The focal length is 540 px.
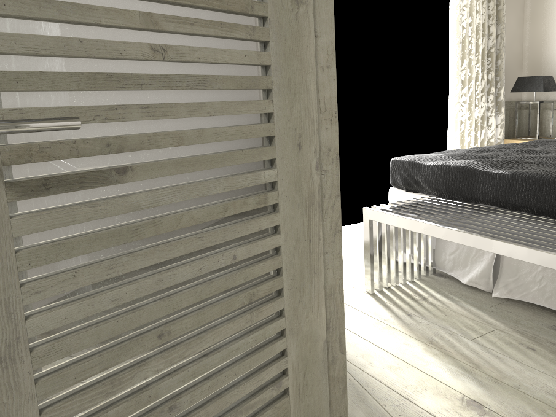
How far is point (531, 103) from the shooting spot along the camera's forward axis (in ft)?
19.6

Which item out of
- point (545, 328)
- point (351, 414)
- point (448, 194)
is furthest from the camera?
point (448, 194)

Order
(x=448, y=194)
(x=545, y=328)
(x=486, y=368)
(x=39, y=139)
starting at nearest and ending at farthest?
(x=39, y=139)
(x=486, y=368)
(x=545, y=328)
(x=448, y=194)

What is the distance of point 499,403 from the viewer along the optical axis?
2.12m

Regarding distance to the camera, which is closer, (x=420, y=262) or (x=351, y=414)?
(x=351, y=414)

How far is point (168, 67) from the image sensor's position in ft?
4.24

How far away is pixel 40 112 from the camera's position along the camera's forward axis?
1070 mm

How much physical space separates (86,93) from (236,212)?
1.60ft

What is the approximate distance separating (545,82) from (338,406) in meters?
4.79

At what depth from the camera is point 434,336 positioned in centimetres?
275

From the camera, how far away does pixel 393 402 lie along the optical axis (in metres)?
2.20

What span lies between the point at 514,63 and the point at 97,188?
595 centimetres

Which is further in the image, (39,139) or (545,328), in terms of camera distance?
(545,328)

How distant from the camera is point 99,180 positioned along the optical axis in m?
1.17

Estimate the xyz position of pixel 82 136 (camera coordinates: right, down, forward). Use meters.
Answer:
(-0.39, -0.15, 1.16)

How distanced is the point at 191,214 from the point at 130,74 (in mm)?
356

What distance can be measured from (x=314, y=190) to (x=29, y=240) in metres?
0.86

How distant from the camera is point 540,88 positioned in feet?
17.6

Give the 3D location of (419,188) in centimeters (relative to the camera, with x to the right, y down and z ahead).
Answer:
(102, -15, 378)

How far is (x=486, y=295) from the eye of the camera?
3245mm

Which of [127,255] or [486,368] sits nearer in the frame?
[127,255]

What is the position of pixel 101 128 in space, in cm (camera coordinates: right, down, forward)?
(-37, -17, 118)

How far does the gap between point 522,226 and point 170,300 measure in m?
2.02
